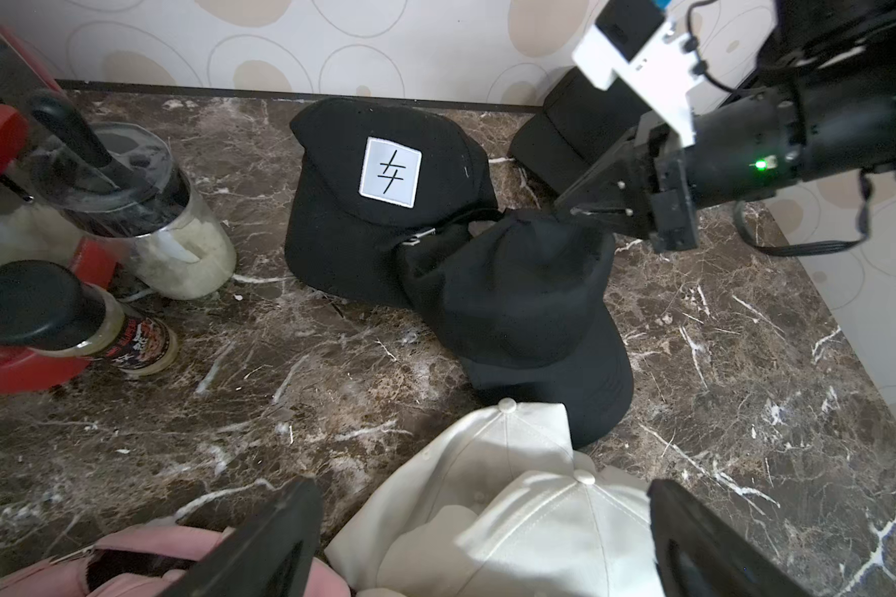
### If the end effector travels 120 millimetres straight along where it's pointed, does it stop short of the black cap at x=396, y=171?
yes

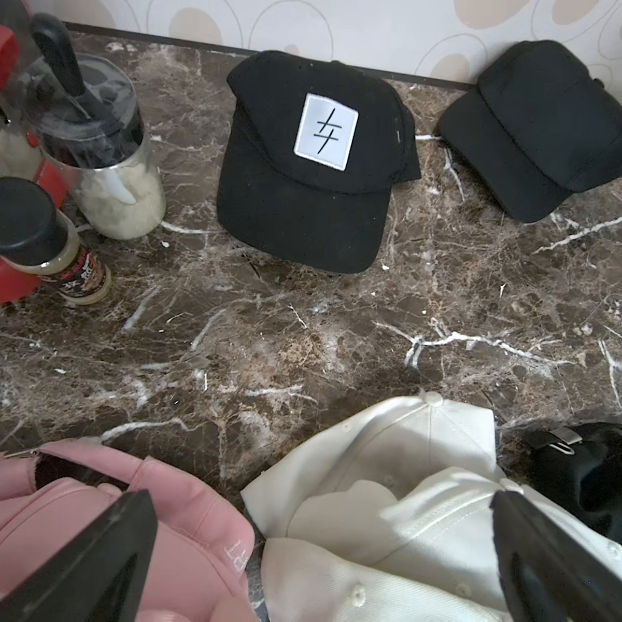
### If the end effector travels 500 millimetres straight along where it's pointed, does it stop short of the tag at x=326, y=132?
no

